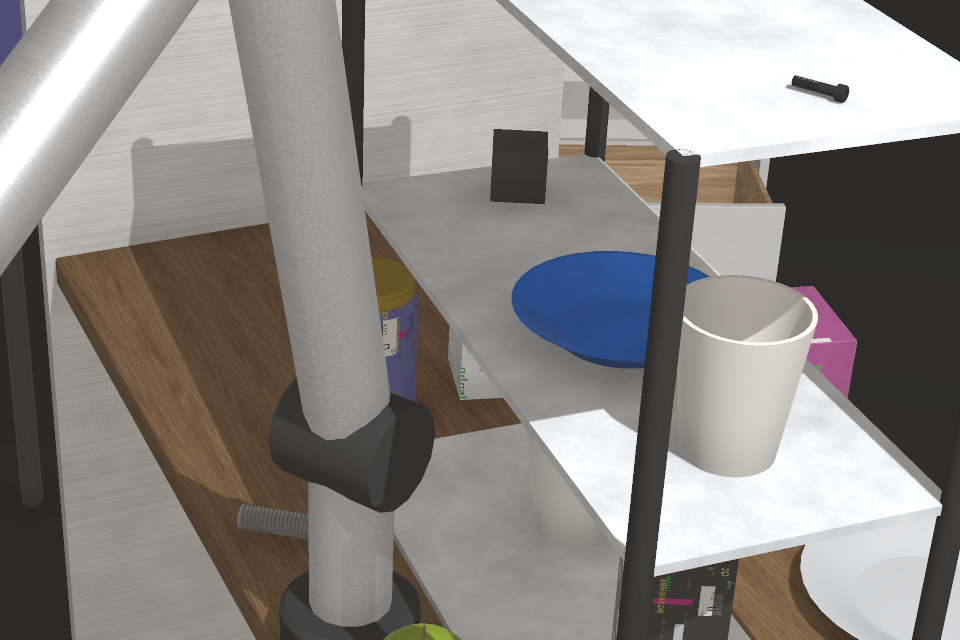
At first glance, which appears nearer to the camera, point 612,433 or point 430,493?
point 612,433

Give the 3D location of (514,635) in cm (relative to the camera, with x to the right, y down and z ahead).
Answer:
(2.5, 22.8, 134.5)

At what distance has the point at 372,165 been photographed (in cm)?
193.3

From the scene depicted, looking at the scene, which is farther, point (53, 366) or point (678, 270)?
point (53, 366)

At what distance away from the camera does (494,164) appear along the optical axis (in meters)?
1.39

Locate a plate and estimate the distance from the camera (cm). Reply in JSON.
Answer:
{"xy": [592, 304], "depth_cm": 126.1}

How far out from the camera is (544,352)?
121.0 centimetres

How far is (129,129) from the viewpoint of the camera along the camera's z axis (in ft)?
5.89

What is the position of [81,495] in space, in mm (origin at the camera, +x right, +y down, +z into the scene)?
(-421, 186, 1970)

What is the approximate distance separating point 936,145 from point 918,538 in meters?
2.38

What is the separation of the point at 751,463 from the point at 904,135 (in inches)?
9.49

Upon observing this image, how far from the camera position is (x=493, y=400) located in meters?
1.63

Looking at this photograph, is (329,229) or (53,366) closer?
(329,229)

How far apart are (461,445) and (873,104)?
0.67 meters

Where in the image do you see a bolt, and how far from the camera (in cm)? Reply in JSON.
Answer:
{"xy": [822, 88], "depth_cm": 95.8}

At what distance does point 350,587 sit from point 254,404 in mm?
360

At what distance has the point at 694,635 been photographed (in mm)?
1109

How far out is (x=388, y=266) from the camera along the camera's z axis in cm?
155.7

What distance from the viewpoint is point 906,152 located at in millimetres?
3678
